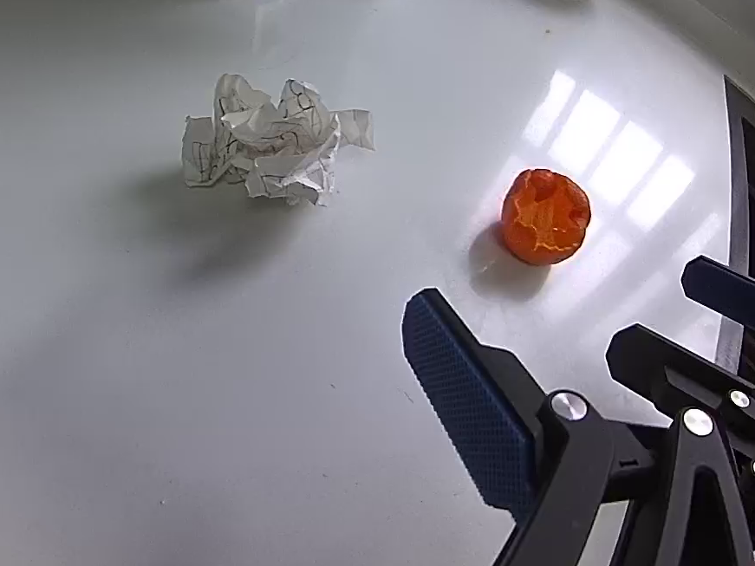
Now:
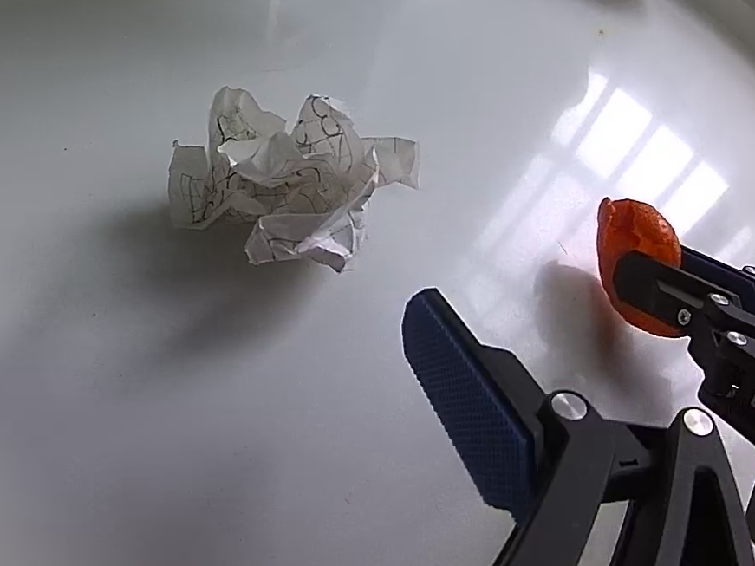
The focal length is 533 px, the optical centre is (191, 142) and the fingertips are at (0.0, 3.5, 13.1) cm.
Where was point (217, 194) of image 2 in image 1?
[219, 159]
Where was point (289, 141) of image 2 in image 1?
[274, 111]
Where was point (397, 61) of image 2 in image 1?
[363, 61]
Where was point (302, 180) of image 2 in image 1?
[284, 143]
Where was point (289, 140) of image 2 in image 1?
[275, 111]
